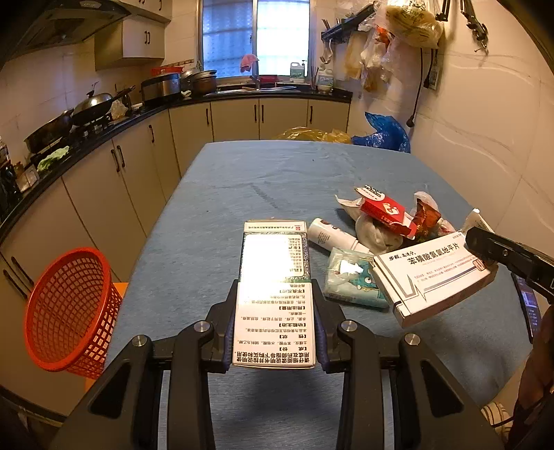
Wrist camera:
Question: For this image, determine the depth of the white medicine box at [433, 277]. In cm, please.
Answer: 10.4 centimetres

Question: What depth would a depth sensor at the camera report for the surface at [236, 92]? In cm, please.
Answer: 136.1 centimetres

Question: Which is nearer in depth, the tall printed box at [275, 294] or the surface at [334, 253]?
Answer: the tall printed box at [275, 294]

